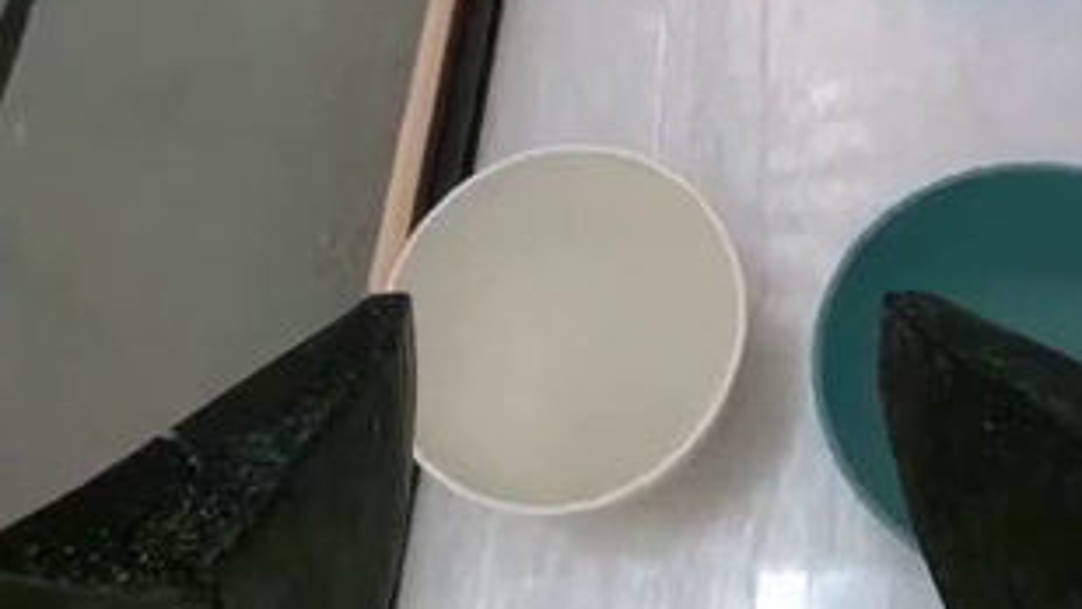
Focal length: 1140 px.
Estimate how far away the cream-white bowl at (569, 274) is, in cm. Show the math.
Actual span ≈ 14.7 cm
Edges: (549, 148), (599, 505)
Span in the image = sqrt((599 - 549)^2 + (505 - 148)^2) = 360 px
Distance from the camera = focal length * actual span / span in the image = 1140 * 14.7 / 360 = 46.5 cm
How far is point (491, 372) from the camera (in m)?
0.491
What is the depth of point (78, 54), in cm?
207.8
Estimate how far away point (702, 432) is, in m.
0.411
